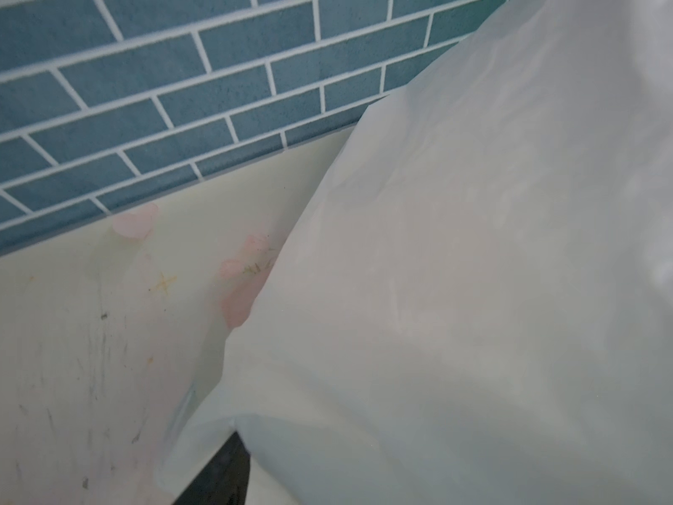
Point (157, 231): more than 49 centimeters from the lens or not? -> No
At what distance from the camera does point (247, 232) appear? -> 32.0 centimeters
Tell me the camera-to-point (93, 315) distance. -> 27.9 centimeters
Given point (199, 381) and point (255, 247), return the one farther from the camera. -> Point (255, 247)
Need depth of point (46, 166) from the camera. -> 29.8 centimeters
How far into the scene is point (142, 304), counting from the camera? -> 28.3 centimeters
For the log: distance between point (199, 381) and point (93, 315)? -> 13.3 centimeters
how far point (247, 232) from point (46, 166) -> 20.3 centimeters
